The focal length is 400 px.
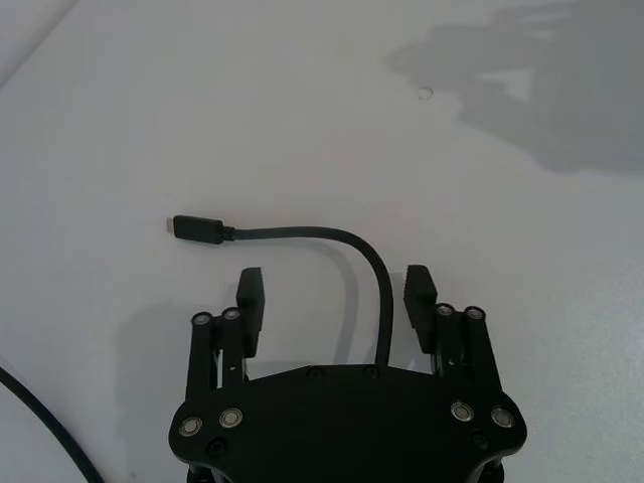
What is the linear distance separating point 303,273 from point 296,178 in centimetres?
5.7

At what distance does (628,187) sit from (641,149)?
0.080 feet

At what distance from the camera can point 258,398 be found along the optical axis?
0.104 meters

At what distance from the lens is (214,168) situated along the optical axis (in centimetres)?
24.2

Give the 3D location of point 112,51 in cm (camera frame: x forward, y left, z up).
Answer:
(28.1, 14.9, 13.7)

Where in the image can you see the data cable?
(303, 232)

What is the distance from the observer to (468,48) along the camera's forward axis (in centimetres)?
24.0

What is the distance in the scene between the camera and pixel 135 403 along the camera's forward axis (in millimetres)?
208

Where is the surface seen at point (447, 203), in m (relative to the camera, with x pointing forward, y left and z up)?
(0.212, -0.068, 0.021)

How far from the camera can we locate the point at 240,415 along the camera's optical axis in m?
0.100

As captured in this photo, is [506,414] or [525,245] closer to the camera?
[506,414]

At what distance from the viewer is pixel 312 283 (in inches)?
8.45

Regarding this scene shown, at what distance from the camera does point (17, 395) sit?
21.0 centimetres

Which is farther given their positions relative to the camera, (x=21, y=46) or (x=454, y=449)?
(x=21, y=46)

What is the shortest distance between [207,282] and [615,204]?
22.0 cm

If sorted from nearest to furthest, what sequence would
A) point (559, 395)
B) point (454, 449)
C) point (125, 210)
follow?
point (454, 449) < point (559, 395) < point (125, 210)

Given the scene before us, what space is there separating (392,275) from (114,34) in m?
0.265

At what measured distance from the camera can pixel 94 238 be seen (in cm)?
23.7
